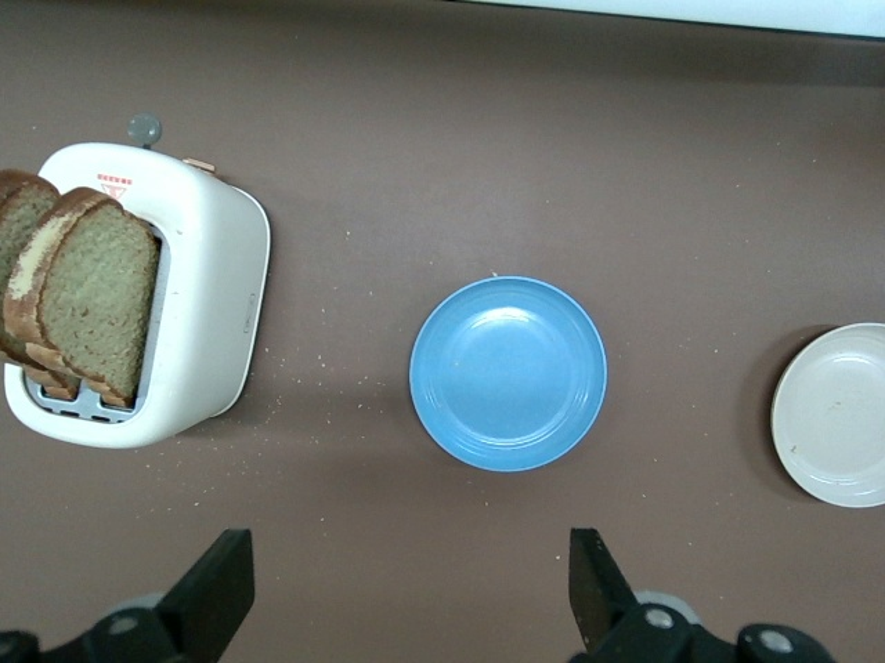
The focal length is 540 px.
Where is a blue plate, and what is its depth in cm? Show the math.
Position in the image: (508, 373)
Endpoints: (411, 383), (606, 365)
Span in pixels = sqrt((606 - 411)^2 + (383 - 365)^2) = 196 px
Real span: about 19.7 cm
Depth = focal length * real span / span in pixels = 540 * 19.7 / 196 = 54.3 cm
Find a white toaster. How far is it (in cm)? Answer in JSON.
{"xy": [210, 227], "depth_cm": 39.6}
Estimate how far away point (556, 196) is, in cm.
55.2
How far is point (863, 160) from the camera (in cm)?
56.2
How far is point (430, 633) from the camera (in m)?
0.58
